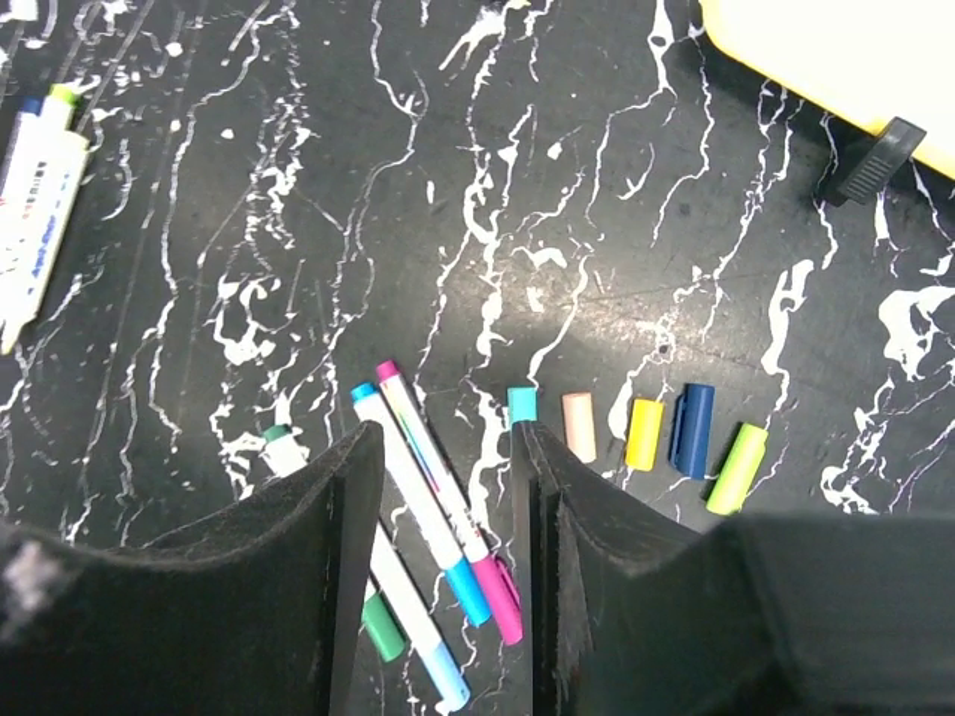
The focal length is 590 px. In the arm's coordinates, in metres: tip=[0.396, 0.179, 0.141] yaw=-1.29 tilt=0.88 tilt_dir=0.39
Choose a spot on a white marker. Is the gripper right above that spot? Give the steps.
White marker: at (369, 406)
Spot straight below the gripper: (489, 397)
Error right in the image ≈ -0.053 m
Error up in the image ≈ -0.004 m
Image right, in the arm's axes = (cos(yaw), sin(yaw)) = (cos(-1.29), sin(-1.29)) = (0.277, -0.961)
Image up, in the arm's axes = (-sin(yaw), cos(yaw)) = (0.961, 0.277)
Move = error right × image right + error up × image up = -0.053 × (0.277, -0.961) + (-0.004) × (0.961, 0.277) = (-0.019, 0.050) m
New position = tip + move = (0.396, 0.179) + (-0.019, 0.050) = (0.377, 0.229) m
Distance to move = √((-0.019)² + 0.050²) = 0.053 m
Lined up (within 0.02 m)? 0.053 ≥ 0.02, so no
